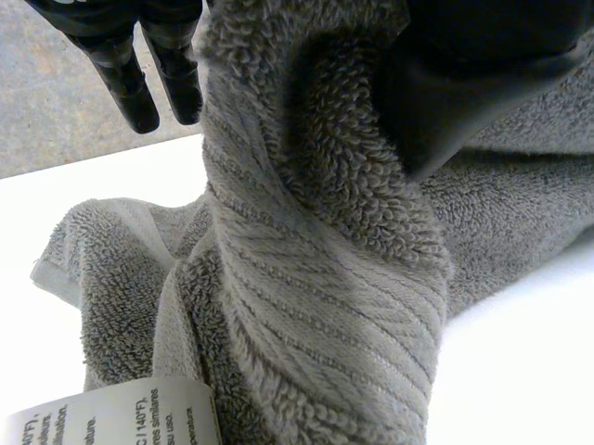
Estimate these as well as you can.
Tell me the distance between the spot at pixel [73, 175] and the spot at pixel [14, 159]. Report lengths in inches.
4.1 inches
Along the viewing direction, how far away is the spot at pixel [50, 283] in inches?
9.1 inches
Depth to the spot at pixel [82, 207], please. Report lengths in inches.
9.3 inches
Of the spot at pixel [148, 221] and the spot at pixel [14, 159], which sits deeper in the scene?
the spot at pixel [14, 159]
